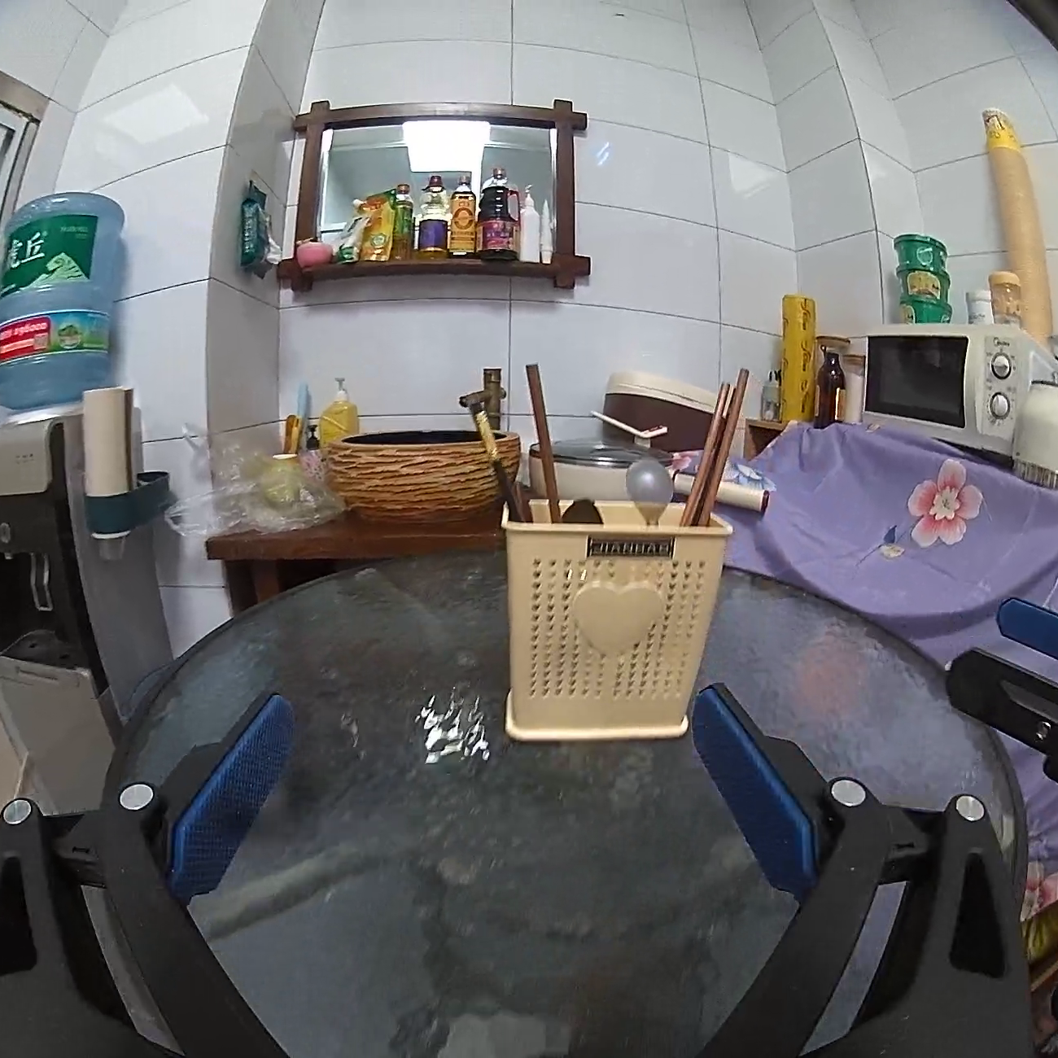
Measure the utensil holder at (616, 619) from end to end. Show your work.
Real size: about 16.9 cm
Edges: (617, 501), (617, 738)
Apparent size = 738 - 501 = 237 px
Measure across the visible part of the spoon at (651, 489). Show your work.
Real size: about 4.1 cm
Edges: (633, 462), (665, 508)
Apparent size = sqrt((665 - 633)^2 + (508 - 462)^2) = 56 px
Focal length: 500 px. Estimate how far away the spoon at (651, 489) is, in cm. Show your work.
Depth = focal length * real size / apparent size = 500 * 4.1 / 56 = 36.6 cm
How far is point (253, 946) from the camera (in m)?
0.160
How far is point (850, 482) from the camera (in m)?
0.834
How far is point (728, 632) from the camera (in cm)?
48.5
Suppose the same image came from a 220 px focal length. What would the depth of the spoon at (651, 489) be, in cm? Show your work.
Depth = focal length * real size / apparent size = 220 * 4.1 / 56 = 16.1 cm
